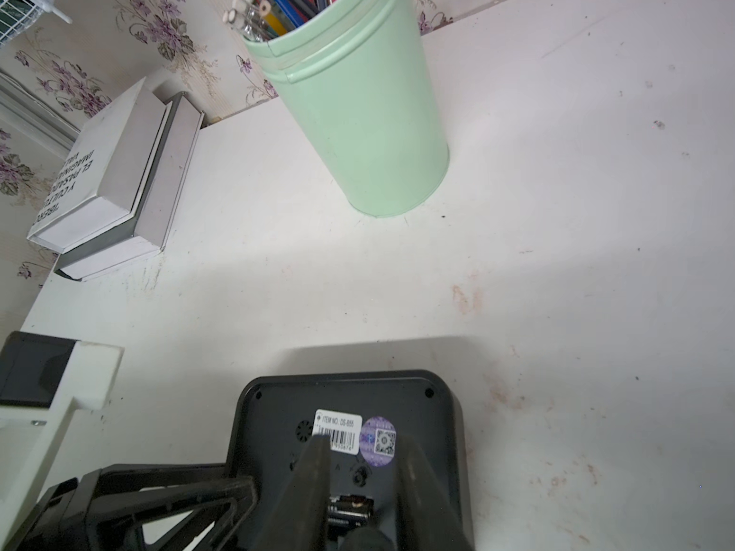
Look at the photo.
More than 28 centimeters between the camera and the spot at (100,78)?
yes
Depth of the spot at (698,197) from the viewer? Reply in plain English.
The depth is 20.3 centimeters.
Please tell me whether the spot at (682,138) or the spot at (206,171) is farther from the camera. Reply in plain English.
The farther one is the spot at (206,171).
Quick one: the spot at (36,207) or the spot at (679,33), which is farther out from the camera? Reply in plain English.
The spot at (36,207) sits farther back.
